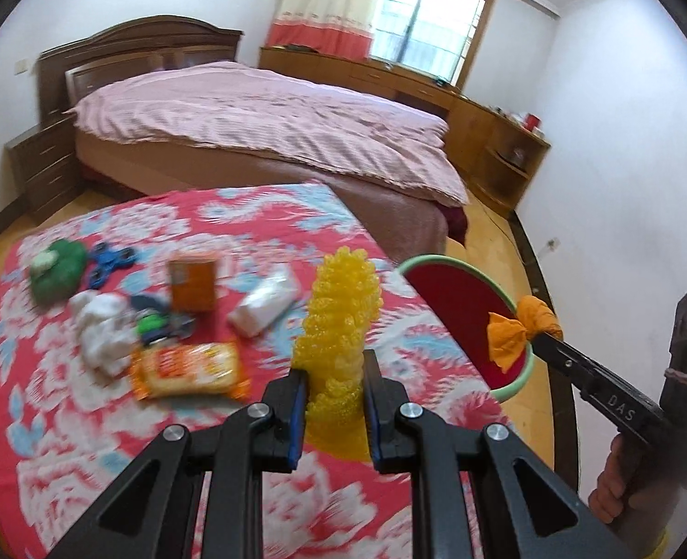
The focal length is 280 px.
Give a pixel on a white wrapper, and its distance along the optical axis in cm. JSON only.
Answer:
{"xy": [266, 304], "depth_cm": 23.8}

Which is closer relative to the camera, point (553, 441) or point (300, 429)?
point (300, 429)

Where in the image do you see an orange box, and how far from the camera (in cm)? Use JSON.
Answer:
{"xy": [193, 281], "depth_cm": 20.5}

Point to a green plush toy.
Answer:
(56,274)

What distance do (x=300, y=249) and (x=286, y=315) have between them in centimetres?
10.4

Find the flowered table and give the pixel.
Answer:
(89, 440)

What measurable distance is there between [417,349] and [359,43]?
346.1 centimetres

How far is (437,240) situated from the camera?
811 millimetres

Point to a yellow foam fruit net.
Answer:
[343, 311]

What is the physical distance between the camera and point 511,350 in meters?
0.187

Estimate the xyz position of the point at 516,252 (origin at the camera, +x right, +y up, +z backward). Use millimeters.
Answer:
(1262, 205, -1796)

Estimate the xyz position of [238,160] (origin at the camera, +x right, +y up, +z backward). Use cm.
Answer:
(-32.2, 37.0, -78.2)

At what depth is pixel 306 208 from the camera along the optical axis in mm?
410

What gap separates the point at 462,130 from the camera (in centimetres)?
240.8

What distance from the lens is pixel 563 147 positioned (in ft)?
4.774

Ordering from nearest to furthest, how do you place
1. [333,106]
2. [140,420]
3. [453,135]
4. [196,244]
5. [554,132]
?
[140,420] < [196,244] < [333,106] < [554,132] < [453,135]

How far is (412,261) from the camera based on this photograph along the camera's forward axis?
16.43 inches

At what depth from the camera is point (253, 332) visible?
23.4 cm

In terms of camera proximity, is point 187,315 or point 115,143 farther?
point 115,143

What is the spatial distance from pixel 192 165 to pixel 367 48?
2866 mm

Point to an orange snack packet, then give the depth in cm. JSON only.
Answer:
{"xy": [188, 369], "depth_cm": 18.0}

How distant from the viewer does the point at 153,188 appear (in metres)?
0.942

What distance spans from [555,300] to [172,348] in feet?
5.471
